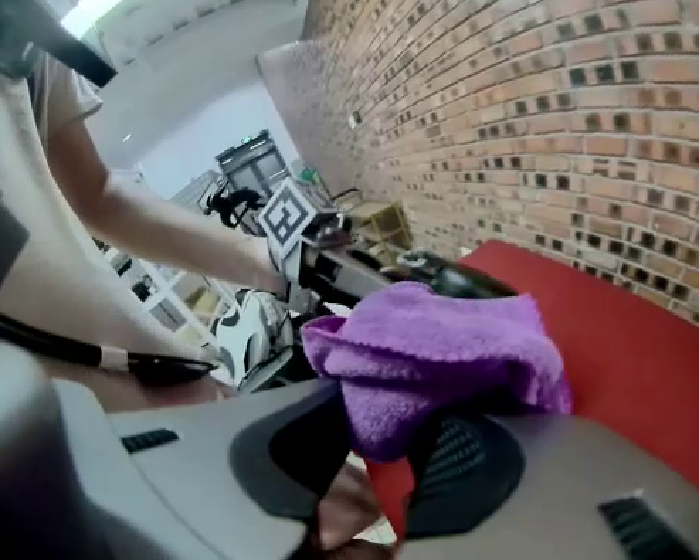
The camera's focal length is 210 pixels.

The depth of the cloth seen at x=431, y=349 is 7.5 cm.
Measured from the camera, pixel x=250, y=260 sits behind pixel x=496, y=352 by 18.7 cm.
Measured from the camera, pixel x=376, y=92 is 102.1 cm away.
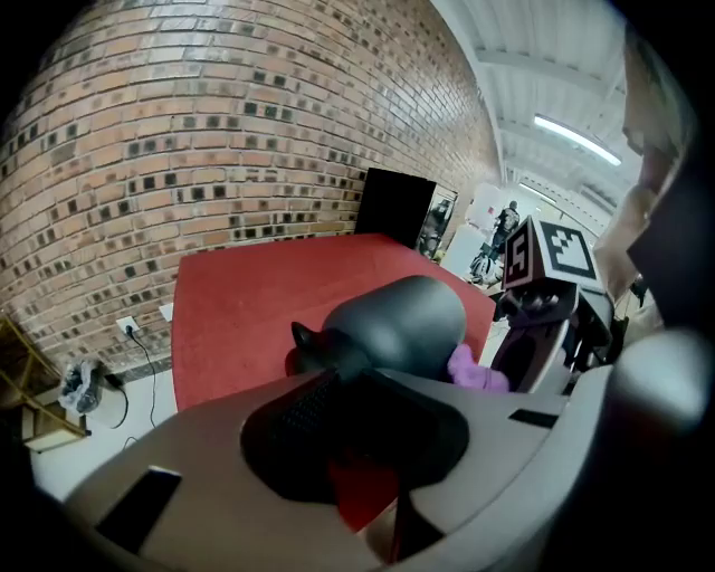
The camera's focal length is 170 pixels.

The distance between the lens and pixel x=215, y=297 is 26.6 cm.
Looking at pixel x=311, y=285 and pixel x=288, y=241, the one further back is pixel x=288, y=241.
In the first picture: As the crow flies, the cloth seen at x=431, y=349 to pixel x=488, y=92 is 86.6 cm.
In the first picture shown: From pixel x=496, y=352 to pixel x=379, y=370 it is 4.6 cm.
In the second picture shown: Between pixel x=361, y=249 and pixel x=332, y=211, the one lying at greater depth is pixel x=332, y=211.
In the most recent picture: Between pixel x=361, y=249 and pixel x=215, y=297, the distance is 46.6 cm.
